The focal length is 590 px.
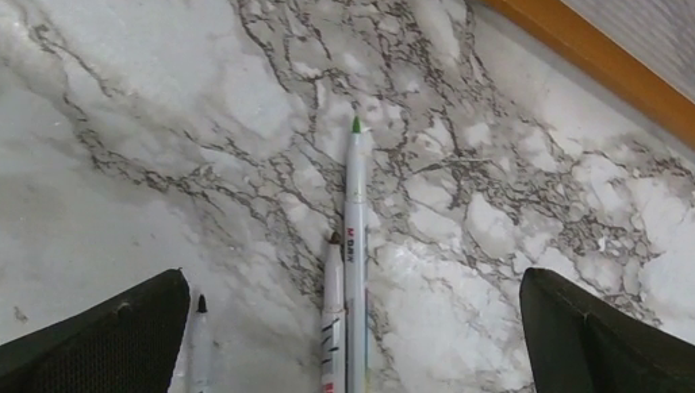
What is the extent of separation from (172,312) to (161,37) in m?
0.118

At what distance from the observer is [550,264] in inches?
12.40

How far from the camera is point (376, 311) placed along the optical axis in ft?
0.896

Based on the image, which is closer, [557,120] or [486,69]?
[486,69]

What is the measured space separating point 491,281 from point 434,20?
0.436 ft

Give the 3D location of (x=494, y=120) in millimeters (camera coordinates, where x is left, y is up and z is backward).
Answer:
(-73, 37, -286)

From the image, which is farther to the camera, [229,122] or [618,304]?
[618,304]

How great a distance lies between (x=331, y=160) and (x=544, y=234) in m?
0.131

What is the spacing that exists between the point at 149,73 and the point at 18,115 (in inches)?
1.77

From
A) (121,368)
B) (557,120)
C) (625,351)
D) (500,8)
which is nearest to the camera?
(625,351)

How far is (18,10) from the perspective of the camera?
0.653ft

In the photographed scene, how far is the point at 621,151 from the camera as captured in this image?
0.327 m

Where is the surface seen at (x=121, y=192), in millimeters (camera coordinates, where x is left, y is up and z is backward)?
(83, 1, -220)

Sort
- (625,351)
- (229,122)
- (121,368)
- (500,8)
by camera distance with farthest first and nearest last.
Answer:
1. (500,8)
2. (229,122)
3. (121,368)
4. (625,351)

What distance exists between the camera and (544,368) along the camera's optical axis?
12.6cm

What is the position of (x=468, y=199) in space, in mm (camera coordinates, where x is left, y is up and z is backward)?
(-60, -1, -285)

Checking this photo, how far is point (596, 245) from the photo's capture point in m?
0.328

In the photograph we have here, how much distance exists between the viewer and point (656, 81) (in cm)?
30.1

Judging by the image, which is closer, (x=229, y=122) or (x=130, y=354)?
(x=130, y=354)

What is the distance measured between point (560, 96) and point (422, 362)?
155 millimetres

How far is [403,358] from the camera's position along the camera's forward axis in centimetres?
28.2

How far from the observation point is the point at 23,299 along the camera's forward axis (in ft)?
0.690

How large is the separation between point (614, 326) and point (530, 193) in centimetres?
21.1
